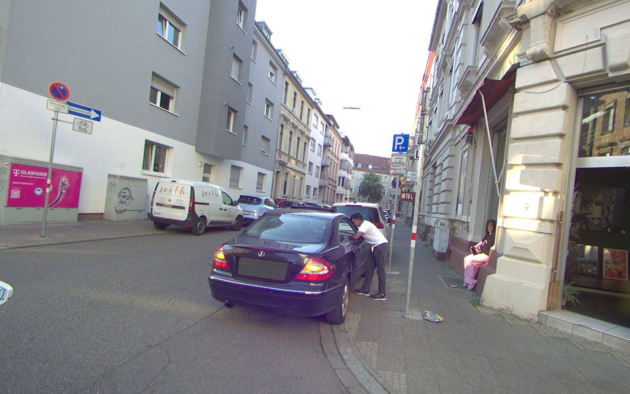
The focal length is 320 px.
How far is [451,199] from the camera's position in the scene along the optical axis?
1147cm

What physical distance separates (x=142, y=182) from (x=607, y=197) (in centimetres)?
1471

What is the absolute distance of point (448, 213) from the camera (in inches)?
458

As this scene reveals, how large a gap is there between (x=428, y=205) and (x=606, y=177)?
9.02 meters

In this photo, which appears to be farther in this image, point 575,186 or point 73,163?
point 73,163

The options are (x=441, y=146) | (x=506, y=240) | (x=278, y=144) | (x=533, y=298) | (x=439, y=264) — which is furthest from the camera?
(x=278, y=144)

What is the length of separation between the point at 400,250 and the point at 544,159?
7.96m

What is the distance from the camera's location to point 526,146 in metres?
5.14

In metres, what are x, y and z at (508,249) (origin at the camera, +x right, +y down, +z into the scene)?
(3.13, 0.68, 5.28)

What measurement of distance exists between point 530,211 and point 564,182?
619 millimetres

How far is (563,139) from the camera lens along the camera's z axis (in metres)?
4.85

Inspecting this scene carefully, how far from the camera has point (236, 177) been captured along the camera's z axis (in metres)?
21.1

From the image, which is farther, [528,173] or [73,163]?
[73,163]

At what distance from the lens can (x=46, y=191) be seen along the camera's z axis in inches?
354

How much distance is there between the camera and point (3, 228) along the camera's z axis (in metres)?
8.42

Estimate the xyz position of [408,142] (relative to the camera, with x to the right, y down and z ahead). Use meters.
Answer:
(2.13, -1.40, 7.49)

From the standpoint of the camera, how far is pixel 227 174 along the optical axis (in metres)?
19.4

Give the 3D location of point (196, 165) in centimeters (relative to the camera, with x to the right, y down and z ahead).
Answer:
(-606, -196, 1640)

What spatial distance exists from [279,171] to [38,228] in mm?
20273

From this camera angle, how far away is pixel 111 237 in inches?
345

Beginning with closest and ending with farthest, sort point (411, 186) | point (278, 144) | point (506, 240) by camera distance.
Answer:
point (506, 240), point (278, 144), point (411, 186)

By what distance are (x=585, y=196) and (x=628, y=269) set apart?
1.98 m

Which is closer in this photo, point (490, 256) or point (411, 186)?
point (490, 256)
